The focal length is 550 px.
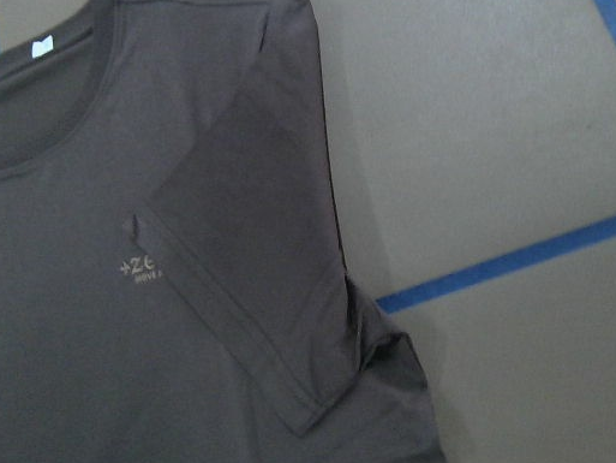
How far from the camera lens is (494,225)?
0.881 ft

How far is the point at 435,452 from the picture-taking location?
26.0 cm

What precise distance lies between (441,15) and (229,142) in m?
0.137

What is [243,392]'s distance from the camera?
29.4 centimetres

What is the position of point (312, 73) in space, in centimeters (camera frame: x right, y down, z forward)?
(0.3, -8.9, 31.2)

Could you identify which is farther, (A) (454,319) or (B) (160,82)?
(B) (160,82)

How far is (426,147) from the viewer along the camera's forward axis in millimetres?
286

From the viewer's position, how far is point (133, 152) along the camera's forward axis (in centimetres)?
34.6

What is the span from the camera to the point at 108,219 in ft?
1.125

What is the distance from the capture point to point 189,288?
314mm

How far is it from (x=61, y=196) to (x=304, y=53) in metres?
0.178

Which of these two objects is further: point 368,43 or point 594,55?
point 368,43

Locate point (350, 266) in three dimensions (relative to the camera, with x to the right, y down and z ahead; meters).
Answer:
(0.022, 0.018, 0.289)

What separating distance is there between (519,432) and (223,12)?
0.935 ft

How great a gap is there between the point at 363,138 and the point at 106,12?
0.205m

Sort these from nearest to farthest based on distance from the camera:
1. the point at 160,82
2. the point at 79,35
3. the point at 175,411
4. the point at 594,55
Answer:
the point at 594,55, the point at 175,411, the point at 160,82, the point at 79,35

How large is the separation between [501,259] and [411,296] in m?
0.047

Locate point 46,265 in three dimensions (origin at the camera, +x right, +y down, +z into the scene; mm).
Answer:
(-161, 21, 352)

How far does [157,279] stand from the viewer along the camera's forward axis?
0.323 meters

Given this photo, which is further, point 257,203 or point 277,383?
point 257,203

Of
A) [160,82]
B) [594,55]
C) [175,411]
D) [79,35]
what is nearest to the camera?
[594,55]

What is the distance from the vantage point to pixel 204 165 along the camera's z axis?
32.4 cm

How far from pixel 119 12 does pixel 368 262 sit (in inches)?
9.41
